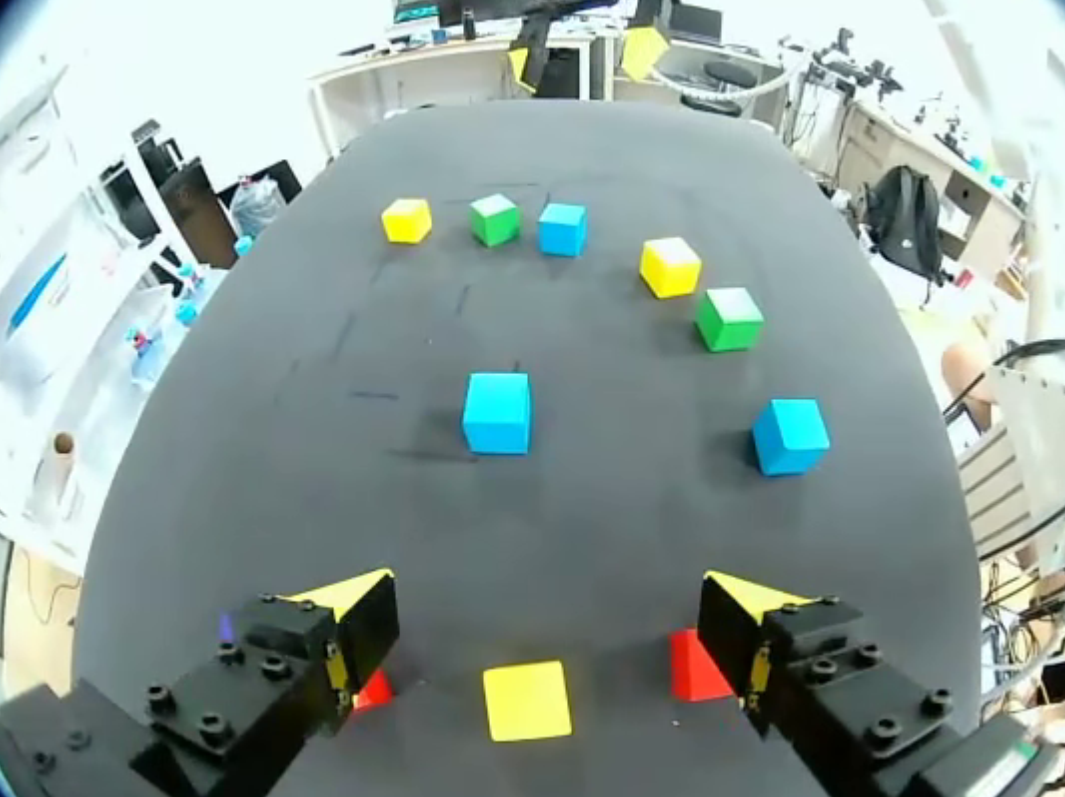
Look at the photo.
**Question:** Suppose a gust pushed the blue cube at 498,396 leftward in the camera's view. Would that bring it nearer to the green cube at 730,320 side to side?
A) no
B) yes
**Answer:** A) no

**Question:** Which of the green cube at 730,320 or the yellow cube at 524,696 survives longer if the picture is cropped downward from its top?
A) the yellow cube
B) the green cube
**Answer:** A) the yellow cube

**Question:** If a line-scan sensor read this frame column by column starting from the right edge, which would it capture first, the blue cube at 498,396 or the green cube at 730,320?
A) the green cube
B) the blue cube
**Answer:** A) the green cube

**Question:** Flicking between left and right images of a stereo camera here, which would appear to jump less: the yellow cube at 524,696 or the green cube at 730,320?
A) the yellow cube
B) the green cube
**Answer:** B) the green cube

